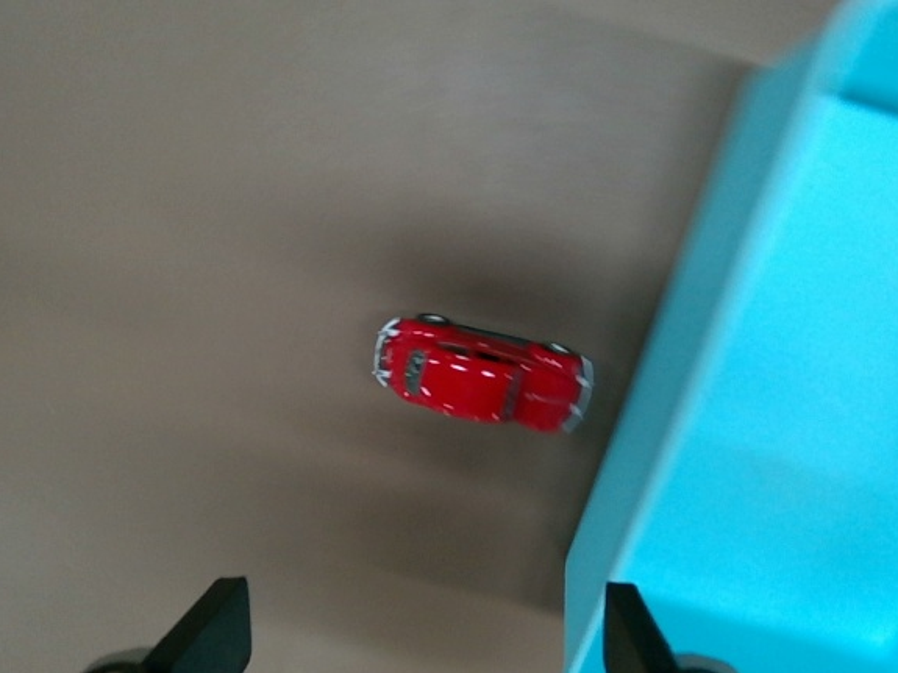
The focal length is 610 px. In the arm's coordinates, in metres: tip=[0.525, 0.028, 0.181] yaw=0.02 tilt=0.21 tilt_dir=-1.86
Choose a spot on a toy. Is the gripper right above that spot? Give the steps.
Toy: pixel (459, 370)
Going straight down, the gripper lands at: (465, 406)
Error right in the picture ~ -0.003 m
Error up in the picture ~ 0.019 m
Picture right, in the arm's axes = (cos(yaw), sin(yaw)) = (cos(0.02), sin(0.02)) = (1.000, 0.020)
Picture up, in the arm's axes = (-sin(yaw), cos(yaw)) = (-0.020, 1.000)
Move = error right * picture right + error up * picture up = -0.003 * (1.000, 0.020) + 0.019 * (-0.020, 1.000) = (-0.003, 0.019) m
New position = tip + move = (0.525, 0.028) + (-0.003, 0.019) = (0.522, 0.047) m
Length of the move = sqrt((-0.003)**2 + 0.019**2) = 0.019 m
Lined up (within 0.02 m)? 0.019 < 0.02, so yes
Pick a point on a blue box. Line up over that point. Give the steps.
Blue box: pixel (778, 498)
Going straight down, the gripper lands at: (465, 406)
Error right in the picture ~ 0.181 m
Error up in the picture ~ -0.073 m
Picture right, in the arm's axes = (cos(yaw), sin(yaw)) = (cos(0.02), sin(0.02)) = (1.000, 0.020)
Picture up, in the arm's axes = (-sin(yaw), cos(yaw)) = (-0.020, 1.000)
Move = error right * picture right + error up * picture up = 0.181 * (1.000, 0.020) + (-0.073) * (-0.020, 1.000) = (0.182, -0.069) m
New position = tip + move = (0.525, 0.028) + (0.182, -0.069) = (0.707, -0.041) m
Length of the move = sqrt(0.182**2 + (-0.069)**2) = 0.195 m
Lined up already (within 0.02 m)? 0.195 >= 0.02, so no
